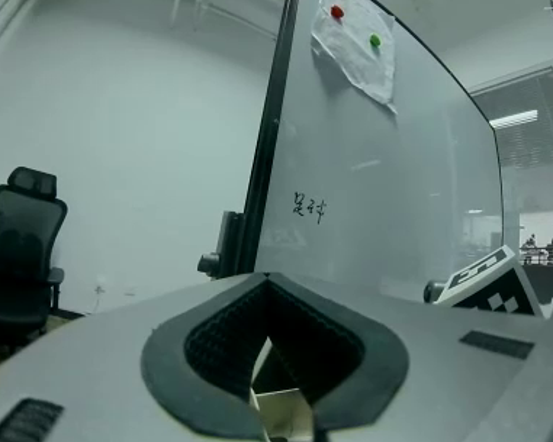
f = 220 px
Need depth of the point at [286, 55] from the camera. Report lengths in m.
About 0.240 metres from the camera.
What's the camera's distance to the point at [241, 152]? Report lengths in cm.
Approximately 202.6 centimetres.
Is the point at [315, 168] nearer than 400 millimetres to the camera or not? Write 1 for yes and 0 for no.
1
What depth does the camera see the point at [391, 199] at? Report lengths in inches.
About 13.3 inches.
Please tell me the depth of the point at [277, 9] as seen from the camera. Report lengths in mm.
That's 1750 millimetres.
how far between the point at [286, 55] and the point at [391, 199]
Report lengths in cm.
roughly 27.6 centimetres
